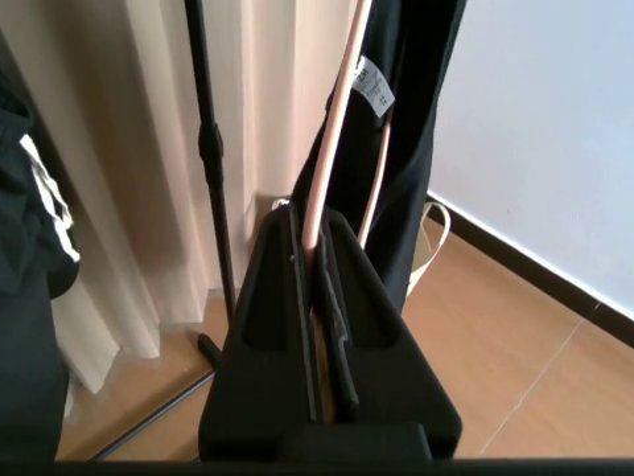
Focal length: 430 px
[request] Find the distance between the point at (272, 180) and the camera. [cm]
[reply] Close to 118.8 centimetres.
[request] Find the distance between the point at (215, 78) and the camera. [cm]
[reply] Maybe 84.3 centimetres.
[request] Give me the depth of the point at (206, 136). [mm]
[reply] Roughly 558 millimetres.
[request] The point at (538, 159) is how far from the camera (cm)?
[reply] About 131.0 centimetres.
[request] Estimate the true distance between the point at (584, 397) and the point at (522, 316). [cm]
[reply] approx 26.6 centimetres
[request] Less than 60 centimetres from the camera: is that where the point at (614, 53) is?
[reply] no
